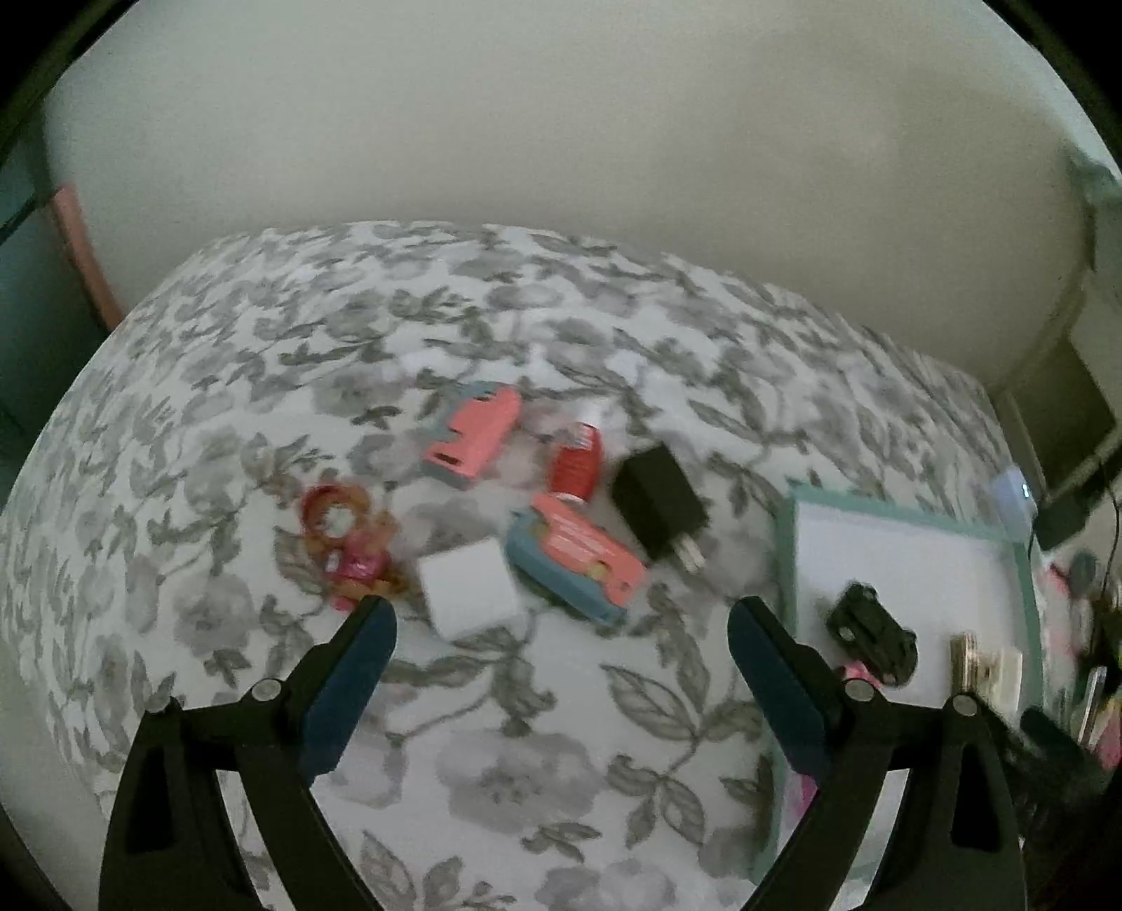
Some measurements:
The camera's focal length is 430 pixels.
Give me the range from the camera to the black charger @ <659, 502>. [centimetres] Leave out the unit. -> 20.9
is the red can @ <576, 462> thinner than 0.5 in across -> no
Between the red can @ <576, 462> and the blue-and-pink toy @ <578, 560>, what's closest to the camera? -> blue-and-pink toy
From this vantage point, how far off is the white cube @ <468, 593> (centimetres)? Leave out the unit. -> 19.2
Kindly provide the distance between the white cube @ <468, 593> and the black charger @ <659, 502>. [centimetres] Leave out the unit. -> 10.2
